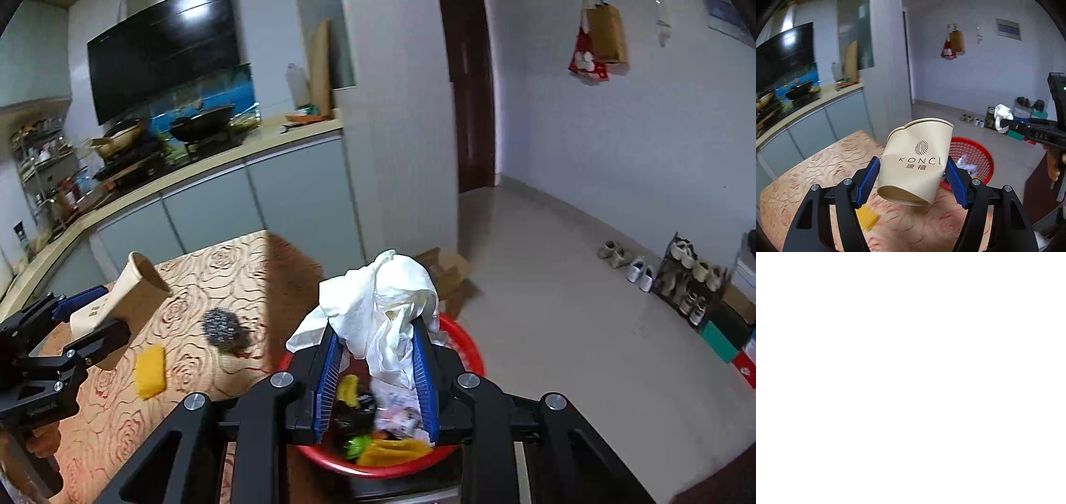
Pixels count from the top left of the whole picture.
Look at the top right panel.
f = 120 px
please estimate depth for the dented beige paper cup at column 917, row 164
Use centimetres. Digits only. 9.9
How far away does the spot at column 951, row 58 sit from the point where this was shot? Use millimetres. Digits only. 1608
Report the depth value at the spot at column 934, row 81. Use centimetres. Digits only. 202.5
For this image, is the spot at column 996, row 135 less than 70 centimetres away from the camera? No.
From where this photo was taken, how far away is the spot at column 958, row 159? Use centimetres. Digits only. 41.4
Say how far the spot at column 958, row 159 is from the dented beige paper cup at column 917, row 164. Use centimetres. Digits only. 36.9
